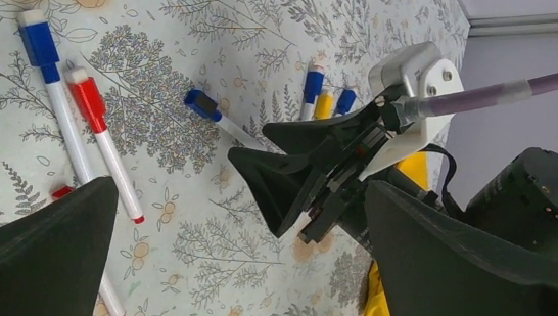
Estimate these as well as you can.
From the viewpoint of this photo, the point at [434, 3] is 69.6 cm away.
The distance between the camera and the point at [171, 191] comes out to 32.9 cm.
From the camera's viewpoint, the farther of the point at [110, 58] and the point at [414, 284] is the point at [110, 58].
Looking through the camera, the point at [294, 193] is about 31.1 cm away.
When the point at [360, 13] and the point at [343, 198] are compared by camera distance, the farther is the point at [360, 13].
